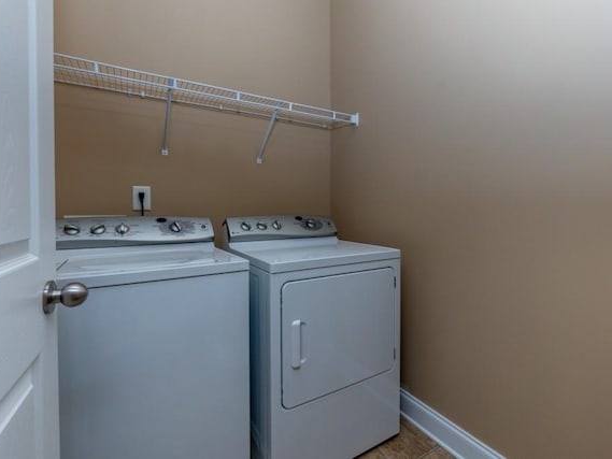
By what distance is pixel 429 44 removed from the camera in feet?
5.14

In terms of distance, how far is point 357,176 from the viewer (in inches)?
80.7

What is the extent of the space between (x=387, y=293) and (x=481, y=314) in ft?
1.30

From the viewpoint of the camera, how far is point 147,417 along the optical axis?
3.53ft

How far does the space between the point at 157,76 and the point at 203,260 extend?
93 centimetres

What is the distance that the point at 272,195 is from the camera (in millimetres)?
2084

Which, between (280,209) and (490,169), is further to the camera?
(280,209)

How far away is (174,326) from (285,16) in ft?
6.52

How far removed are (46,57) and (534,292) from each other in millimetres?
1598

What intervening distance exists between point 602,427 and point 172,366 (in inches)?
56.1

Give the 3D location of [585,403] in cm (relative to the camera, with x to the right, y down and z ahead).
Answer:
(94, 59, 108)

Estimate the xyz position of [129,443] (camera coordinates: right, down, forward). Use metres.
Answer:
(-0.56, 0.69, 1.05)

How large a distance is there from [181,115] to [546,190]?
1732 mm

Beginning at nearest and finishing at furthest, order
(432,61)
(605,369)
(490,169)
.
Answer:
(605,369) < (490,169) < (432,61)

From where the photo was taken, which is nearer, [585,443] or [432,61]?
[585,443]

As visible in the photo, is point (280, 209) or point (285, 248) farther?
point (280, 209)

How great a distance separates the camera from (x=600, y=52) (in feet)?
3.31

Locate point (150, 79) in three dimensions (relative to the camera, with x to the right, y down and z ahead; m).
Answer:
(-0.80, -0.77, 1.67)

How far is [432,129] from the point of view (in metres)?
1.56

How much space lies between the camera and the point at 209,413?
1.18m

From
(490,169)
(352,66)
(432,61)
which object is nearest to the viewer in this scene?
(490,169)

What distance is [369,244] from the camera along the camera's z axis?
1.92m

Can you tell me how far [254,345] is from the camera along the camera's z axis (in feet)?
4.44
